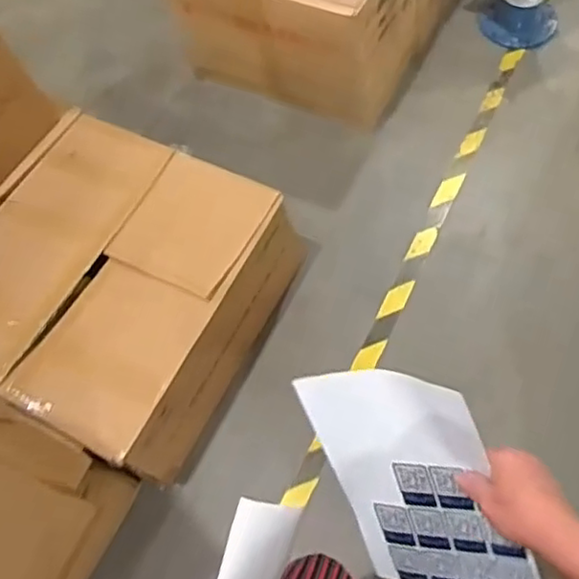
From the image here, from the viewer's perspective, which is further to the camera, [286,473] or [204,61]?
[204,61]

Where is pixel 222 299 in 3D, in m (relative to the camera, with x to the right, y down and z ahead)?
(-0.124, 0.014, 1.259)

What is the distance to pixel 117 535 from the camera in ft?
4.611

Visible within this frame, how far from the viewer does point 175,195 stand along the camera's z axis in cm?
137.6

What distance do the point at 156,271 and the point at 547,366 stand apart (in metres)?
0.872

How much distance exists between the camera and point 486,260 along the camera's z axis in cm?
150.7

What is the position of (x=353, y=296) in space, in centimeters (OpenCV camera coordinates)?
(15.5, 1.4, 153.9)

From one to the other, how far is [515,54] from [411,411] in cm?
155.4

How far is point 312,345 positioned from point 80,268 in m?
0.523

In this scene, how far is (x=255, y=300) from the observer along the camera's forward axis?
4.669ft

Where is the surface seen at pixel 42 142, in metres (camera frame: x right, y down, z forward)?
(-0.555, -0.338, 1.493)

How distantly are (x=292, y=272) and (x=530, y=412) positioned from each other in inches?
24.68

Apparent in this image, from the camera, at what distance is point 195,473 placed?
1.459 m

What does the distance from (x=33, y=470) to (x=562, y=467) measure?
1021 mm

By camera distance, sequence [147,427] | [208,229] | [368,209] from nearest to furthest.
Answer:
[147,427], [208,229], [368,209]

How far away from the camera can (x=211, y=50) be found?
1808mm

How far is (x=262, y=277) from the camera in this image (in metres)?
1.384

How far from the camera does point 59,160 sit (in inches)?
58.64

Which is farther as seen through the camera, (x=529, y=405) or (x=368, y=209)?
(x=368, y=209)

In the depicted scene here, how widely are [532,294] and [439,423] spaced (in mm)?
988

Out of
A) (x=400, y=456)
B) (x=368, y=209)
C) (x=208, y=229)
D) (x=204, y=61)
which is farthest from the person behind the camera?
(x=204, y=61)

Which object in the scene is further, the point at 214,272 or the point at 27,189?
the point at 27,189

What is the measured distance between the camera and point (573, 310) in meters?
1.408
